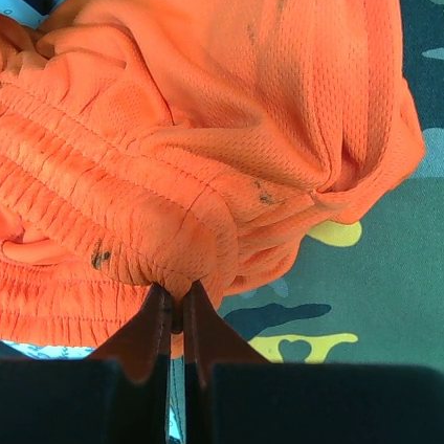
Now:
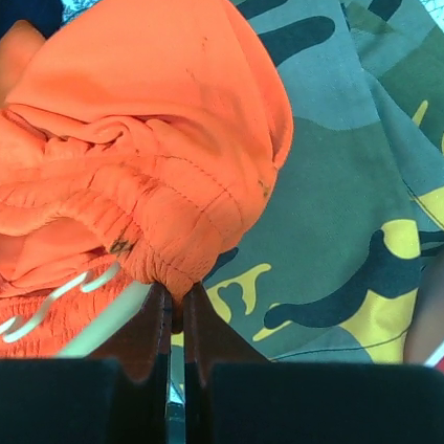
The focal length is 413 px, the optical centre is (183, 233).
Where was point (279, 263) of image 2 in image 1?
[369, 339]
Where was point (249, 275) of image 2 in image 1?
[326, 340]
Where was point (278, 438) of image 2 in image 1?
on the gripper
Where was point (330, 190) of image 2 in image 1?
out of view
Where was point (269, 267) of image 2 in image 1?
[356, 339]
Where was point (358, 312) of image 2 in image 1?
out of view
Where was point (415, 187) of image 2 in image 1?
out of view
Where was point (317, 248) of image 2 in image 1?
[424, 340]
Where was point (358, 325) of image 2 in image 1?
out of view
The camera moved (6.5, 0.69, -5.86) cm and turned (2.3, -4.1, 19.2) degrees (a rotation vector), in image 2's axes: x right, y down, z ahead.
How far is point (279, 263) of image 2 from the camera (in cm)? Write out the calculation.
Same point in image 1: (369, 339)
Lens distortion: small
With the camera's turn undone = (369, 339) rotated by (-2.3, 4.1, -19.2) degrees = (436, 285)
Disparity in x = 436 - 279 = 157 px
Pixels from centre = 436 - 183 = 253 px
Depth = (focal length · move right - pixels from centre · move ahead) / disparity = (413 · 6.5 - 253 · (-5.86)) / 157 = (2684.5 - (-1482.58)) / 157 = 4167.08 / 157 = 26.5 cm
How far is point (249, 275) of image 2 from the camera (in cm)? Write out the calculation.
Same point in image 1: (326, 340)
Lens distortion: small
With the camera's turn undone = (326, 340) rotated by (-2.3, 4.1, -19.2) degrees = (392, 301)
Disparity in x = 392 - 249 = 143 px
Pixels from centre = 392 - 183 = 209 px
Depth = (focal length · move right - pixels from centre · move ahead) / disparity = (413 · 6.5 - 209 · (-5.86)) / 143 = (2684.5 - (-1224.74)) / 143 = 3909.24 / 143 = 27.3 cm
